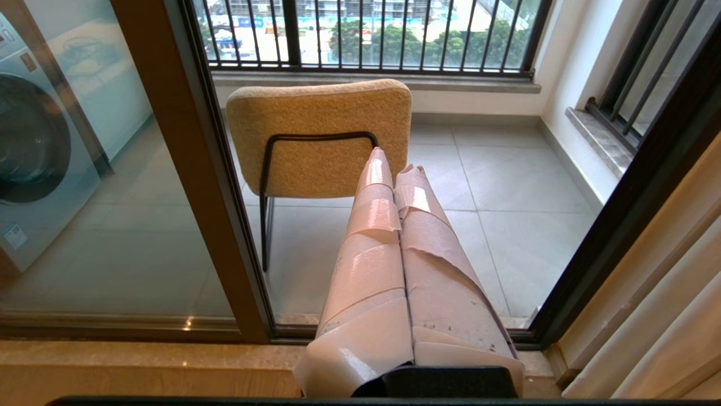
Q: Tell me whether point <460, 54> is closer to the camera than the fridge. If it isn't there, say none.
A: none
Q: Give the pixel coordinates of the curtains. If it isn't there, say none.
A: <665, 316>
